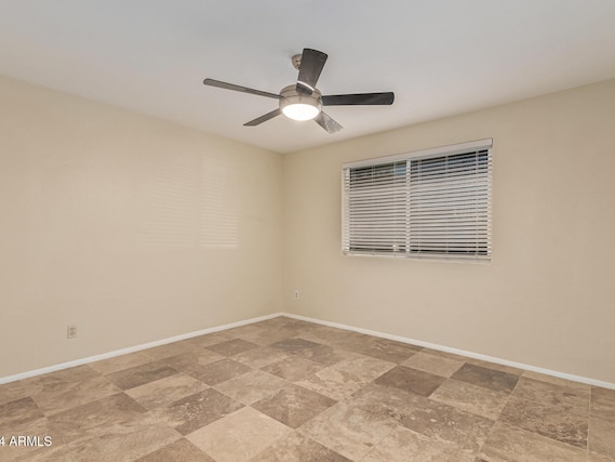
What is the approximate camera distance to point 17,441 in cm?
215

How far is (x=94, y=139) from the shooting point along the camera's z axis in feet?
11.5

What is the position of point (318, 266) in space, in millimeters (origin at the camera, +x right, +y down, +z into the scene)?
(166, 525, 5001)

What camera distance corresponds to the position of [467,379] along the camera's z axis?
117 inches

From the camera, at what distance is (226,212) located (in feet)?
15.5

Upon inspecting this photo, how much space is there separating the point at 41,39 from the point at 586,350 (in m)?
4.89

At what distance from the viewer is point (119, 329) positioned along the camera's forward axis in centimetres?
369

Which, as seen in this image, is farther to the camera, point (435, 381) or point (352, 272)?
point (352, 272)

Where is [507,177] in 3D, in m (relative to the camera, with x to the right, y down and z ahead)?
(1.99, -0.53, 3.31)

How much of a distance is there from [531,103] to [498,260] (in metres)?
1.53

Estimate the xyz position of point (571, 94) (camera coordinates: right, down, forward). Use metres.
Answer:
(2.36, -1.21, 2.95)

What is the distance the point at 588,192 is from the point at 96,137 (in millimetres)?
4643

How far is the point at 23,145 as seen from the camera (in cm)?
310

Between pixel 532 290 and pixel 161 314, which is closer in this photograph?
pixel 532 290

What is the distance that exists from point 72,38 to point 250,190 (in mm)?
2826

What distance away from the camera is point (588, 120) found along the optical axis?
9.40 ft

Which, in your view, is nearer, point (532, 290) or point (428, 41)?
point (428, 41)

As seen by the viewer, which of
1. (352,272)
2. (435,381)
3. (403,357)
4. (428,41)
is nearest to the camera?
(428,41)

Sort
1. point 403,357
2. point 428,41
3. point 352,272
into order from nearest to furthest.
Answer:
point 428,41
point 403,357
point 352,272

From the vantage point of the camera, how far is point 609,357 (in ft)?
9.05

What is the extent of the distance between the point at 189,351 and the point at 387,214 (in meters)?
2.78

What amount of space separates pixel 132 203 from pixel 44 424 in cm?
215

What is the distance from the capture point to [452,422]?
229cm
